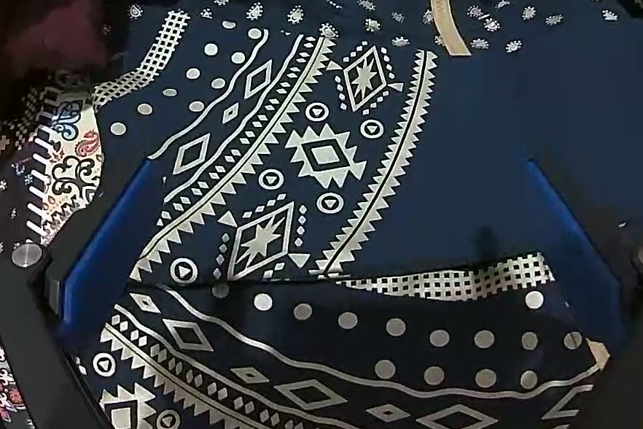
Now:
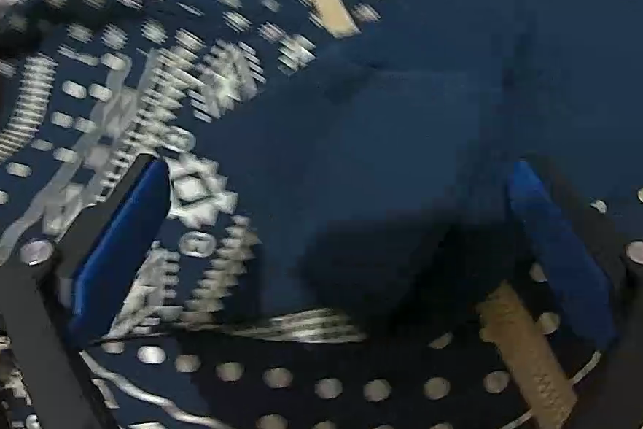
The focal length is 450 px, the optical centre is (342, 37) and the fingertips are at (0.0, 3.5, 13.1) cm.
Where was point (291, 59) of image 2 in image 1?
[420, 67]
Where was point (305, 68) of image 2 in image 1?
[430, 77]
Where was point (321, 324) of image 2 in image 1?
[437, 283]
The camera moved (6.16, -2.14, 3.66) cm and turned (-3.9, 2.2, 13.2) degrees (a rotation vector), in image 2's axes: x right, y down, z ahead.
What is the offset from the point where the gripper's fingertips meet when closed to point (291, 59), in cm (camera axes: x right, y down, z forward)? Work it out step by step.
In image 1: (420, 67)
Lens distortion: small
With the camera's turn undone = (420, 67) rotated by (3.9, -2.2, -13.2) degrees = (404, 20)
Parallax in x = 404 - 291 = 113 px
Pixels from centre = 404 - 342 = 62 px
Depth = (focal length × move right - pixels from centre × move ahead) / parallax = (450 × 6.16 - 62 × 3.66) / 113 = (2772 - 226.92) / 113 = 2545.08 / 113 = 22.5 cm
Right of the camera = (x - centre x) × depth / focal length = (291 - 342) × 22.5 / 450 = -2.5 cm
Down from the camera = (y - centre y) × depth / focal length = (59 - 37) × 22.5 / 450 = 1.1 cm
From the fingertips = (right, down, depth) - fingertips = (-2.5, 1.1, 22.5) - (0.0, 3.5, 13.1) = (-2.5, -2.4, 9.4) cm
Between the fingers? no
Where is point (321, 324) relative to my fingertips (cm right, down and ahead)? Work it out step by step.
In image 1: (437, 283)
Lens distortion: too large to triangulate
Depth by eye ≈ 13.6 cm
Right of the camera ≈ -0.7 cm
Down from the camera ≈ 10.2 cm
From the fingertips = (right, down, depth) - fingertips = (-0.7, 10.2, 13.6) - (0.0, 3.5, 13.1) = (-0.7, 6.7, 0.5) cm
Between the fingers? no
